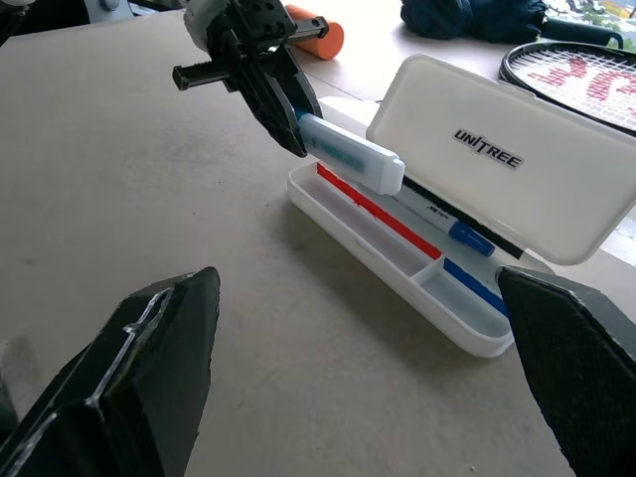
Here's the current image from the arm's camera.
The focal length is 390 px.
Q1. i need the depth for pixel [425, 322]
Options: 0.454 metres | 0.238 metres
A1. 0.238 metres

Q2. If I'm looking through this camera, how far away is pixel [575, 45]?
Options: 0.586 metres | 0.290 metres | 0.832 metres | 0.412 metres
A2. 0.586 metres

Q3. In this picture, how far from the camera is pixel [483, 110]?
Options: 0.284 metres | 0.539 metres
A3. 0.284 metres

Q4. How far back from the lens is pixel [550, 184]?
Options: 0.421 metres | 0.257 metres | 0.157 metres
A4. 0.257 metres

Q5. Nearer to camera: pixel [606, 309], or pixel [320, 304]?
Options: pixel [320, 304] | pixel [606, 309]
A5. pixel [606, 309]

